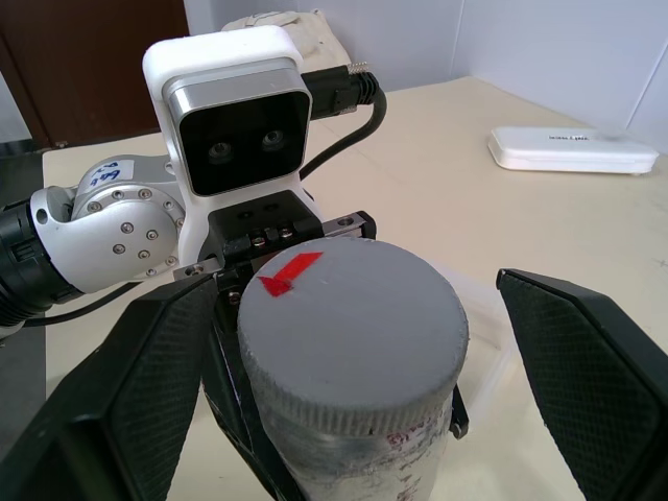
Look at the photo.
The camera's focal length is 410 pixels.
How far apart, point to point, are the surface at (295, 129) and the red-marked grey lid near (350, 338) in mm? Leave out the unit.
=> 84
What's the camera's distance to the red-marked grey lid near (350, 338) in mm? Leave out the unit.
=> 81
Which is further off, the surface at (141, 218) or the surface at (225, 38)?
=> surface at (141, 218)
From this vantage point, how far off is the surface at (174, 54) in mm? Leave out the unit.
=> 117
